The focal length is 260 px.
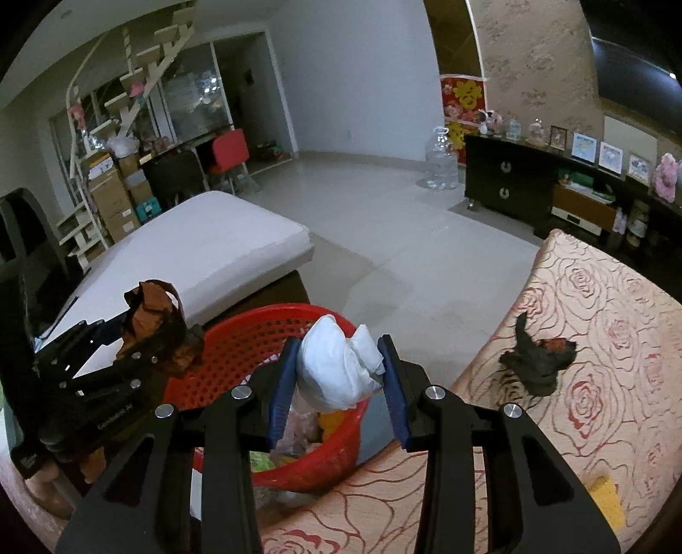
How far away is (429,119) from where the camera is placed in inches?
64.29

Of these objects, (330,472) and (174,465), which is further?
(330,472)

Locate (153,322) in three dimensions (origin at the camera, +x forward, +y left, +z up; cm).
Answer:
(15.1, 13.2, -3.0)

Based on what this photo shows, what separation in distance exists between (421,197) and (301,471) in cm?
168.3

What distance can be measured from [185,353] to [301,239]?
403 millimetres

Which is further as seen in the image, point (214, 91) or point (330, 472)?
point (214, 91)

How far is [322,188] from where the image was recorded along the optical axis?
81.48 inches

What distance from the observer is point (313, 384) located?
0.100 metres

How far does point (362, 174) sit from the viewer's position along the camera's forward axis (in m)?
2.149

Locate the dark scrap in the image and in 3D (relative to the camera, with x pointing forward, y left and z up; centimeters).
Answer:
(537, 362), at (17.7, -17.8, -7.4)

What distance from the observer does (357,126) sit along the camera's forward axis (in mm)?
2274

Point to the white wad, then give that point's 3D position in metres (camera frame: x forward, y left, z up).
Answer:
(341, 367), at (0.097, -0.001, -0.033)

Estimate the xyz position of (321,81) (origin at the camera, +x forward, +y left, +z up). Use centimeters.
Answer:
(224.6, 19.2, 216.1)

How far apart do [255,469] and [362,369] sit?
0.757 ft

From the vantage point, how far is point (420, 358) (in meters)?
0.716

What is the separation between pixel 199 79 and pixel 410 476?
3.857m

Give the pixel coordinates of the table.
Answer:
(597, 341)

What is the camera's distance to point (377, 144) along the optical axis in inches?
87.59

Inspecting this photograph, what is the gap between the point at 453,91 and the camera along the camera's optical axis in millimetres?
1303

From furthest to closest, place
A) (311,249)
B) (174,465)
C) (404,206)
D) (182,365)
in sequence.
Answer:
(404,206) > (311,249) > (182,365) > (174,465)
